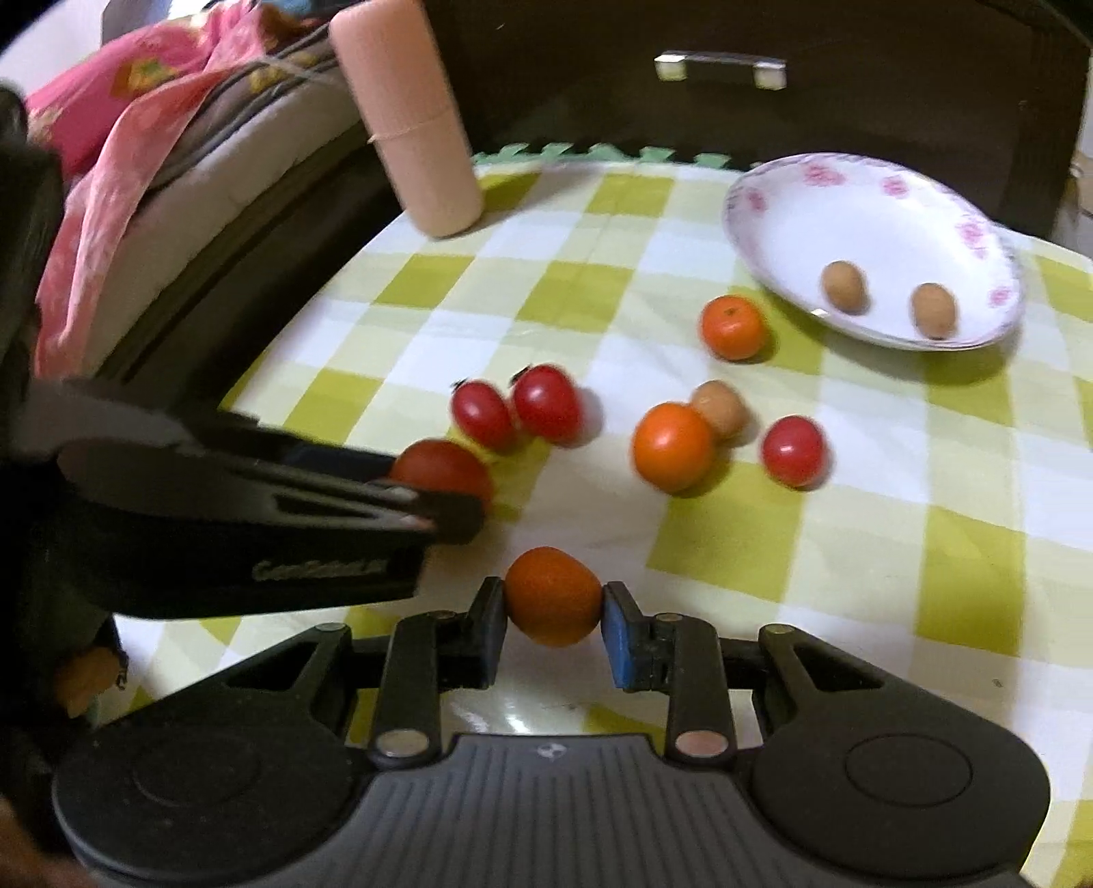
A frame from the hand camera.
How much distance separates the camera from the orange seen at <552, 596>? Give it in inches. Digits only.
5.3
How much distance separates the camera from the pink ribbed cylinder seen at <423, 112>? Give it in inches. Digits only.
10.1
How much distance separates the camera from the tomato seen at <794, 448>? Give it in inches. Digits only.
7.2
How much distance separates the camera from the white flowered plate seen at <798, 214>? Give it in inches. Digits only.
10.4
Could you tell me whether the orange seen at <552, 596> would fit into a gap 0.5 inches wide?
No.
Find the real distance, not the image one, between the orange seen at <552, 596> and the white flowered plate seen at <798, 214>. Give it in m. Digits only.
0.285
